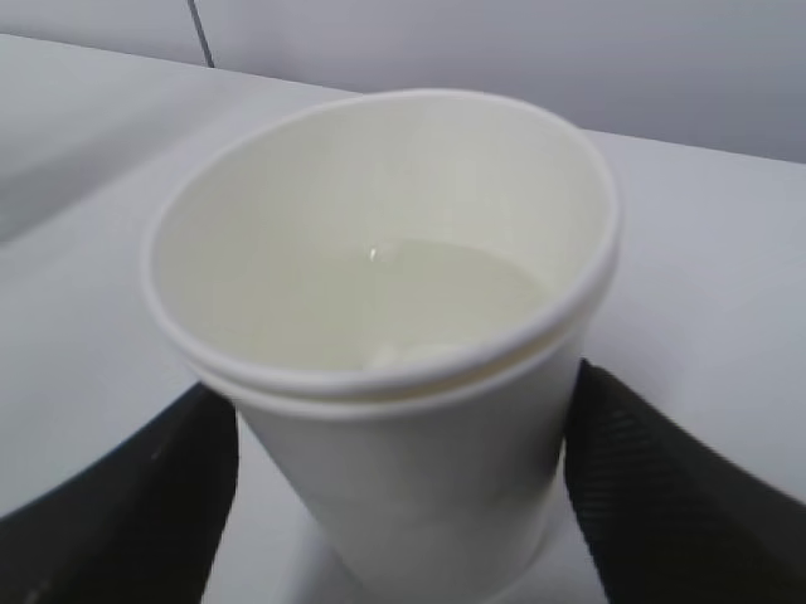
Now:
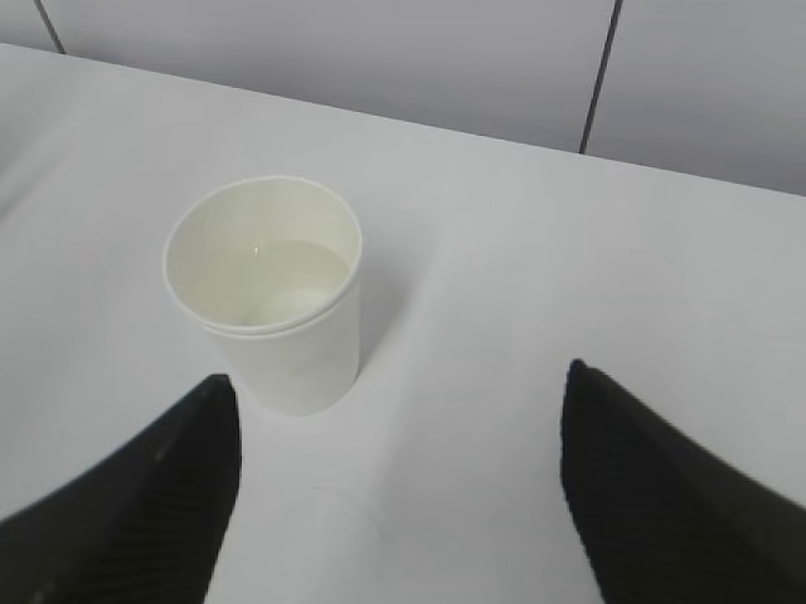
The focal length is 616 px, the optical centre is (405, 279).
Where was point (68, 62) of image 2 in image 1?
[211, 73]
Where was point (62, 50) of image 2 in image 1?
[211, 64]
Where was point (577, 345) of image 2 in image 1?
out of view
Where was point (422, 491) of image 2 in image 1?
out of view
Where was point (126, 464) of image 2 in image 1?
on the gripper
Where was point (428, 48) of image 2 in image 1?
[683, 27]
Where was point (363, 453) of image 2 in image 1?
out of view
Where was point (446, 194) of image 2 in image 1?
[714, 231]
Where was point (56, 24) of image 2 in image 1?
[208, 34]
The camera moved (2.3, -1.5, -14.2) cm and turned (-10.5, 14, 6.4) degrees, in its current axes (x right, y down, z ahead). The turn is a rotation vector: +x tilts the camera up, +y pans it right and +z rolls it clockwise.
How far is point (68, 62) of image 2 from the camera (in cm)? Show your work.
Match in image 1: (211, 73)
Lens distortion: small
Corrected for the turn = (211, 73) rotated by (10.5, -14, -6.4) degrees = (-35, -62)
Shift in y = -62 − 62 = -124 px
Pixels from centre = -62 − 279 = -341 px
Depth = (focal length × move down − pixels from centre × move ahead) / shift = (616 × (-1.5) − (-341) × (-14.2)) / (-124) = (-924 − 4842.2) / (-124) = -5766.2 / (-124) = 46.5 cm
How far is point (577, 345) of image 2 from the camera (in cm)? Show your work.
Match in image 1: out of view, so can't triangulate
Estimated depth ≈ 29.9 cm
